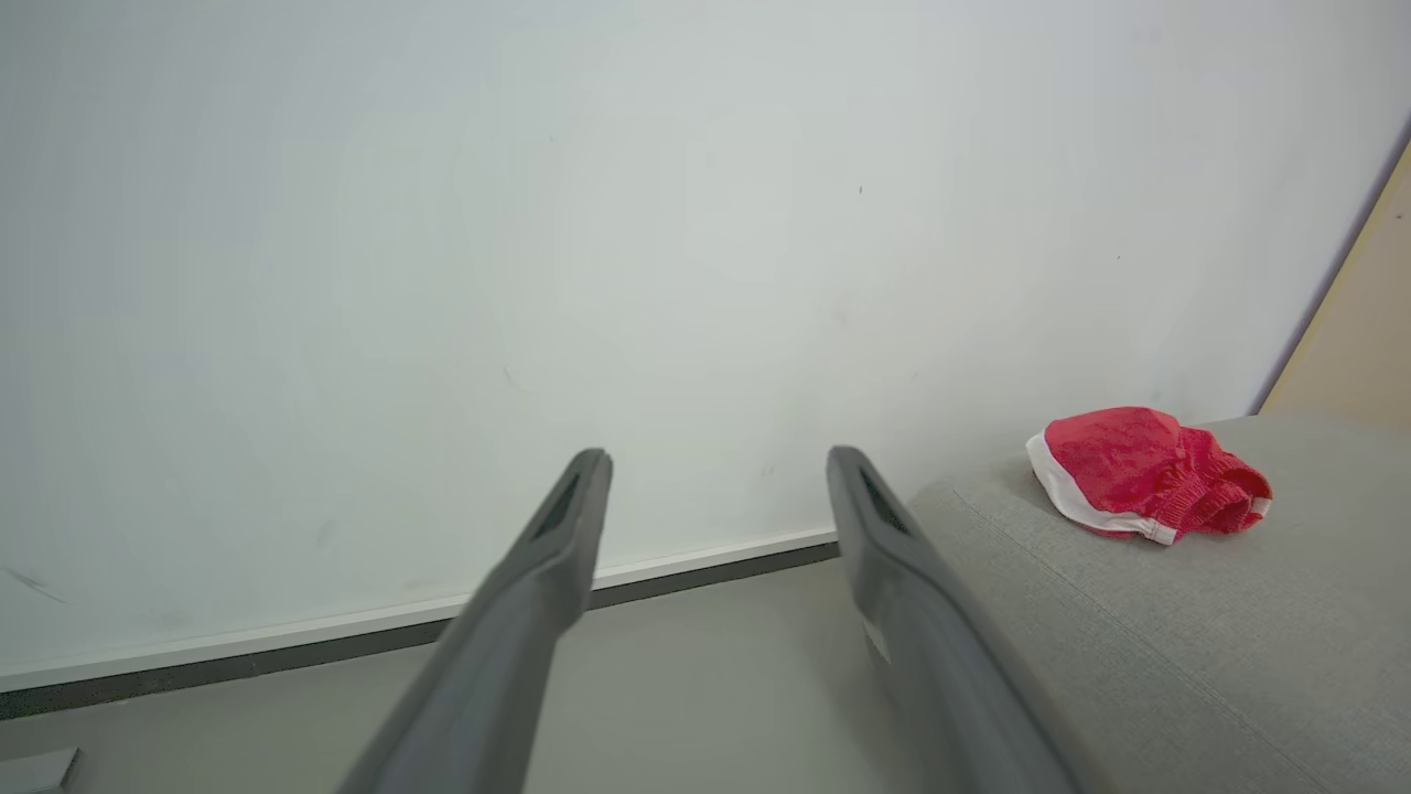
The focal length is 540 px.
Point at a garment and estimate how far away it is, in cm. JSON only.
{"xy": [1148, 473], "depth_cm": 46.2}
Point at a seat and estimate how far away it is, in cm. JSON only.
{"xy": [1158, 641], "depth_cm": 40.7}
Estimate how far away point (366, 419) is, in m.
0.545
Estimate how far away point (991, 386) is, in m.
0.902
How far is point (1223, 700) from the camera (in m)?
0.365
